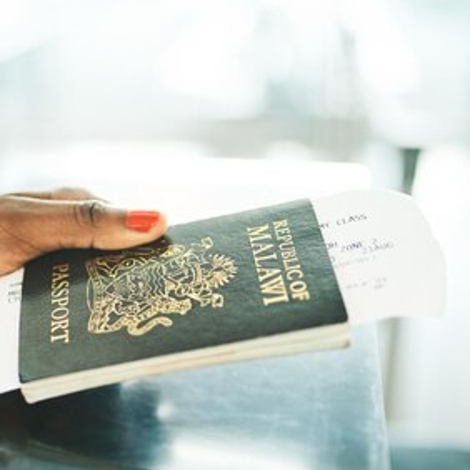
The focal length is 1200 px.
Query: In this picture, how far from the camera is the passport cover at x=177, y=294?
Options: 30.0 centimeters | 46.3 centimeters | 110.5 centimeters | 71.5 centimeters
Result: 46.3 centimeters
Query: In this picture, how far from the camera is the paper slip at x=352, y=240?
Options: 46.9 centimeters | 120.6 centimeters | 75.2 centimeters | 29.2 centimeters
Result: 46.9 centimeters
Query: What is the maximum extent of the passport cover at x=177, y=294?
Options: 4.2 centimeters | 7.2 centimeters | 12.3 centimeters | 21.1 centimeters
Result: 12.3 centimeters
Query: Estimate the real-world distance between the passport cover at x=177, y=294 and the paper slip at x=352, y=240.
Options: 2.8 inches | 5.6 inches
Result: 2.8 inches
